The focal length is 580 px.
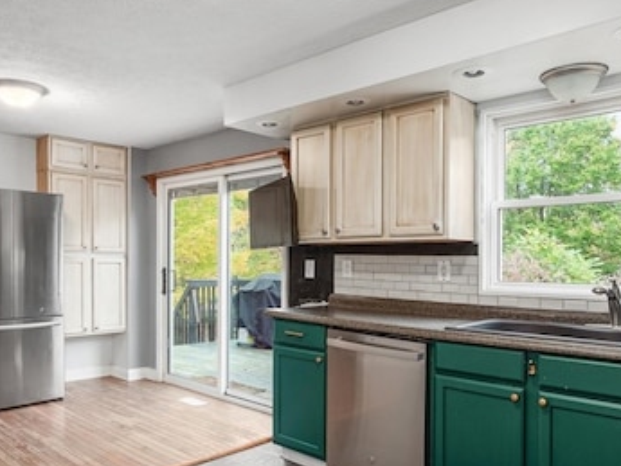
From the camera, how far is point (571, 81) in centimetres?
299

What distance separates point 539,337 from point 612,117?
4.30ft

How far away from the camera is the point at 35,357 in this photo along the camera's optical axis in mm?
4563

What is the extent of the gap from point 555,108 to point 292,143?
1.56 metres

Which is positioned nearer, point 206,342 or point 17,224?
point 17,224

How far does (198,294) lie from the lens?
5620mm

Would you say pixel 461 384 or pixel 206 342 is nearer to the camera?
pixel 461 384

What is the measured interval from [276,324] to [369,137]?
49.4 inches

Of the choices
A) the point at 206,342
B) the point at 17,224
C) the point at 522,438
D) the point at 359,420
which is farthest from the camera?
the point at 206,342

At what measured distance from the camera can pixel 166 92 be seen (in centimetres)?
407

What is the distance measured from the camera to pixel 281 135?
4.30 meters

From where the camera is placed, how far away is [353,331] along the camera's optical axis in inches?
124

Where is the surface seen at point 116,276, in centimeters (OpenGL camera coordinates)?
(-196, -44, -563)

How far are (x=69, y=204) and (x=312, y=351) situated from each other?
10.3 feet

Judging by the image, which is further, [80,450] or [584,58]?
[80,450]

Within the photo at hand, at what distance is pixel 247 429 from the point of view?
13.5ft

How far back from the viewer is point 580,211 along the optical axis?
10.8 ft

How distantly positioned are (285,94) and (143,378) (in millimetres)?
3488

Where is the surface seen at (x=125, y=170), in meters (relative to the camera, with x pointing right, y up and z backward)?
(-1.89, 0.63, -5.80)

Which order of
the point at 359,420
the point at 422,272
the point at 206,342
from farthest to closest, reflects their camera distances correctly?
the point at 206,342
the point at 422,272
the point at 359,420

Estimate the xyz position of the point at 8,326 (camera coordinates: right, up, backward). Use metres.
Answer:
(-2.45, -0.75, -4.38)

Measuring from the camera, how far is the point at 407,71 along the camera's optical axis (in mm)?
3086

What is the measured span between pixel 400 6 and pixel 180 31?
1097 millimetres
